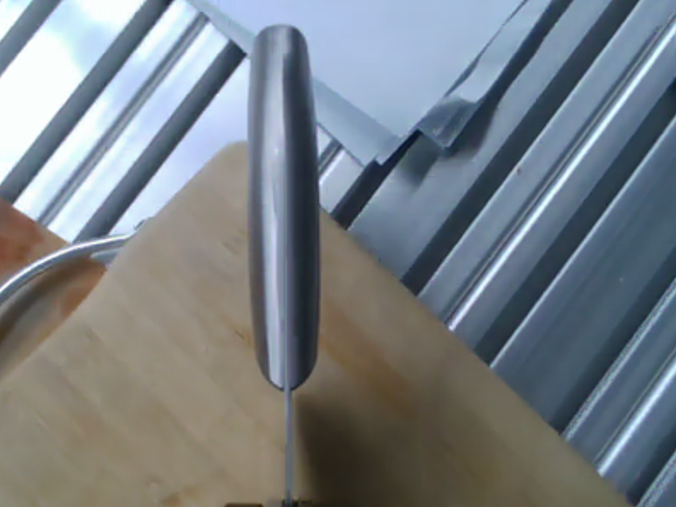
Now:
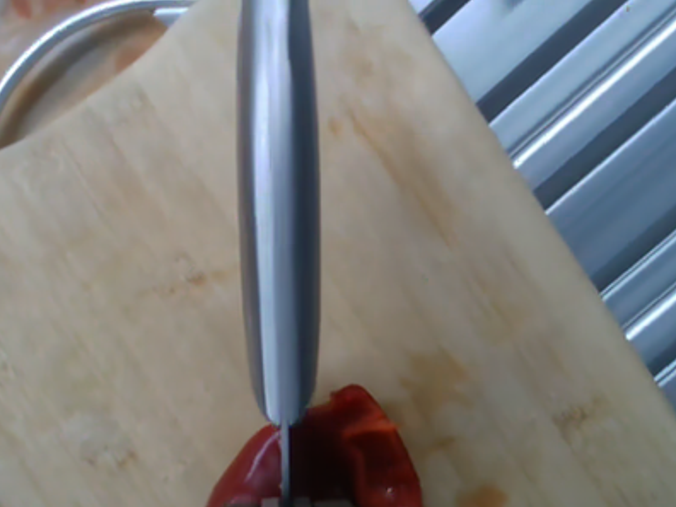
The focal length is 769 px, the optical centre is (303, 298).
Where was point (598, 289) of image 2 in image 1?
[558, 431]
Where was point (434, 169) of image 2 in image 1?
[376, 349]
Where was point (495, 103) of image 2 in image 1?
[418, 278]
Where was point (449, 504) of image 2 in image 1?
out of view
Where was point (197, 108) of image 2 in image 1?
[143, 336]
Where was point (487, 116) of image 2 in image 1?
[413, 290]
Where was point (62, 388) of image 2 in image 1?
out of view
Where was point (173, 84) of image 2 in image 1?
[117, 318]
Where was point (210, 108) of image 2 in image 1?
[156, 333]
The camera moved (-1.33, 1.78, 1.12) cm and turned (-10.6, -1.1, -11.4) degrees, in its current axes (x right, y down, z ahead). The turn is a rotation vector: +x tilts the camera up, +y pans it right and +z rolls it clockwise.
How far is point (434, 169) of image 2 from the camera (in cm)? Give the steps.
Match in image 1: (376, 349)
Lens distortion: small
Without the rotation = (376, 349) rotated by (10.6, 1.1, 11.4) degrees = (394, 222)
Parallax in y = 222 − 169 = 53 px
Pixels from centre = 222 − 298 = -76 px
Depth = (focal length × move down − pixels from centre × move ahead) / parallax = (769 × 1.78 − (-76) × 1.12) / 53 = (1368.82 − (-85.12)) / 53 = 1453.94 / 53 = 27.4 cm
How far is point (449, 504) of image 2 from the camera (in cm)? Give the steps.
Match in image 1: out of view, so can't triangulate
Estimated depth ≈ 28.9 cm
